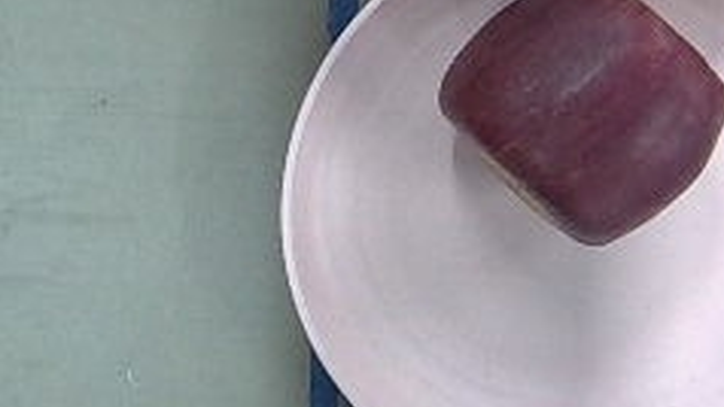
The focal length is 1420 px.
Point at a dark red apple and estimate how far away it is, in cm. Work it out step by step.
Pixel: (579, 89)
Edges: (498, 12), (679, 192)
Apparent span = sqrt((679 - 498)^2 + (192 - 12)^2) = 255 px
True span: about 7.3 cm
Distance = focal length * true span / apparent span = 1420 * 7.3 / 255 = 40.7 cm
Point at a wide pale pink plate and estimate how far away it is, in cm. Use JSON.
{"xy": [546, 369], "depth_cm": 48.8}
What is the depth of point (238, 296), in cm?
49.0
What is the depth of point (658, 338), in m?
0.49
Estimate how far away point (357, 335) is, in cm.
47.5
